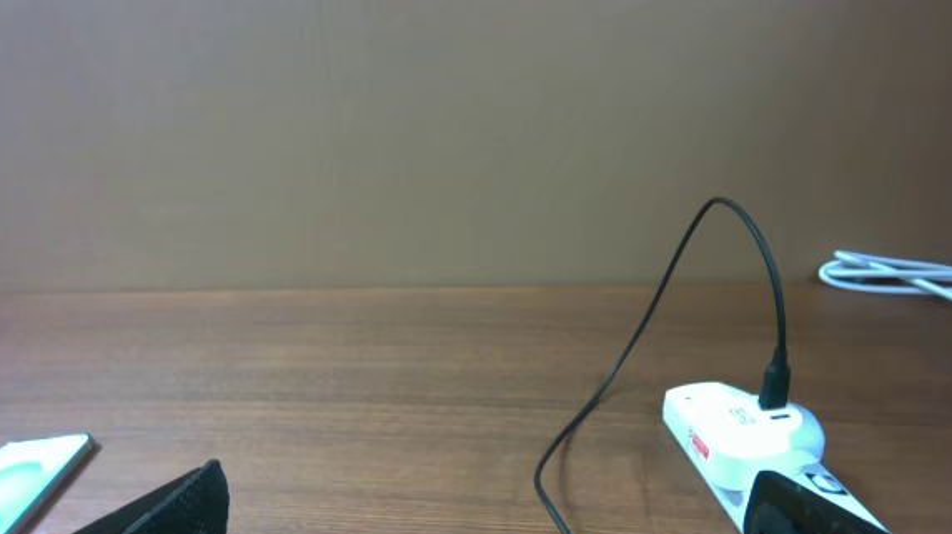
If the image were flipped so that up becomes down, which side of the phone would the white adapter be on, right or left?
right

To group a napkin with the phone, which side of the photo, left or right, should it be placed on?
left

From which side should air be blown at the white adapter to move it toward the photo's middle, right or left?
right

